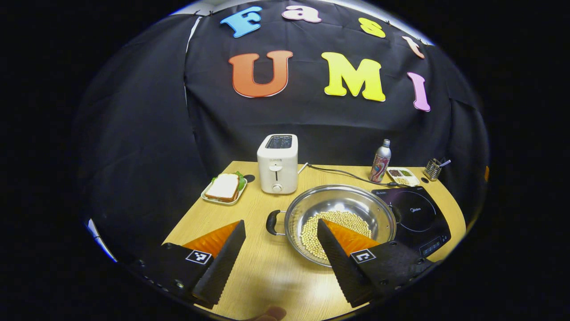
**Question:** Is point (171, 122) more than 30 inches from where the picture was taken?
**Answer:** no

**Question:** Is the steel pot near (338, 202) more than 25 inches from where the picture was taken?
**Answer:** no

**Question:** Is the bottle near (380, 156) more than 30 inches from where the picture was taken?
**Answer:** no

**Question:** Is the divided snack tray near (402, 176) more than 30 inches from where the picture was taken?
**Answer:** no

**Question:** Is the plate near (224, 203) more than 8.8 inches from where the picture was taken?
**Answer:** yes

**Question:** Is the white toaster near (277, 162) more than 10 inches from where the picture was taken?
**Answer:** yes

